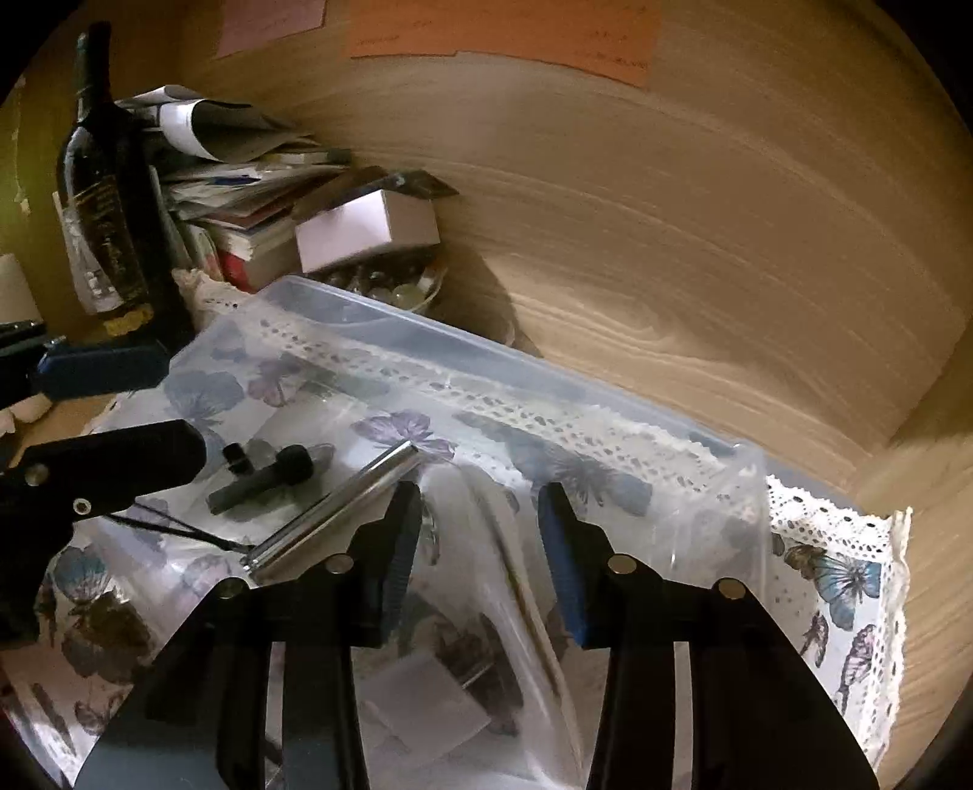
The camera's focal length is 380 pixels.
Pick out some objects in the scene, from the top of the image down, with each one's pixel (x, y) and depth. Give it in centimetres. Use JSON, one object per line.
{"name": "small white box", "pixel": [374, 223], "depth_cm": 19.2}
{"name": "clear plastic bin", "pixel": [345, 377], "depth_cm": 22.5}
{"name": "silver metal tube", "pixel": [390, 467], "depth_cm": 17.9}

